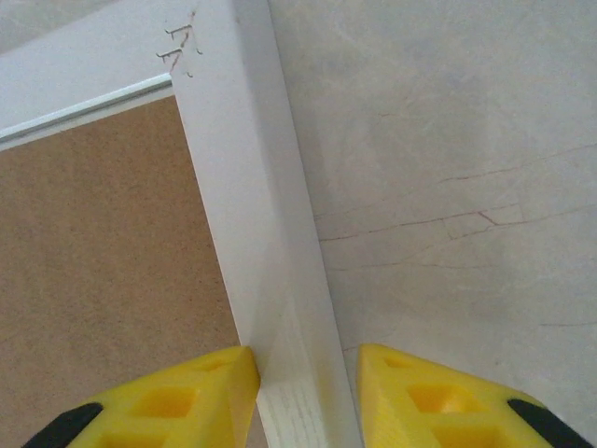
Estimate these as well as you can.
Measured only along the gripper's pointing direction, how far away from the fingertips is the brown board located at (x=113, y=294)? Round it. 4 centimeters
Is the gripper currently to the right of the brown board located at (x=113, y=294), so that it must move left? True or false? true
